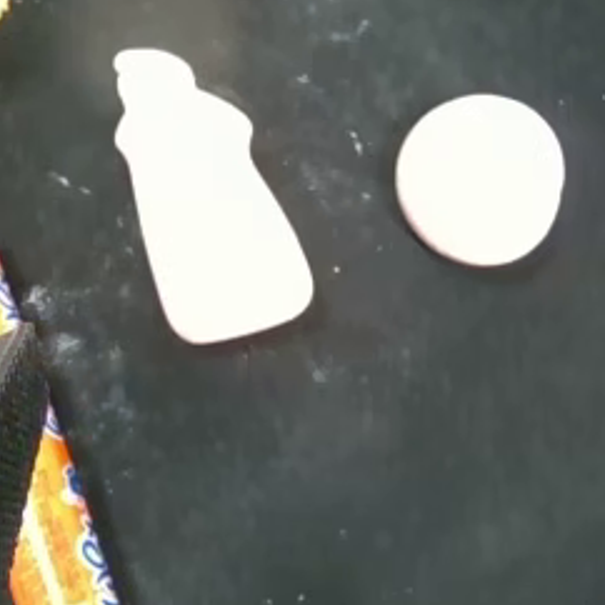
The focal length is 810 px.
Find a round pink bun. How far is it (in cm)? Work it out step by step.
Position in the image: (481, 176)
Edge pixels: (480, 93), (480, 266)
Size in the image = 266 - 93 = 173 px
Actual size ≈ 7.0 cm
Distance = focal length * actual size / size in the image = 810 * 7.0 / 173 = 32.8 cm
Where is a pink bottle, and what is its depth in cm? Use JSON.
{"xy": [211, 233], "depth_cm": 28.7}
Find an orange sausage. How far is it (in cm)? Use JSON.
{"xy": [63, 561], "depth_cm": 24.0}
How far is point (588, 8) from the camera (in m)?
0.406
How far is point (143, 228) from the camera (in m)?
0.286
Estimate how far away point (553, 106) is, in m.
0.379
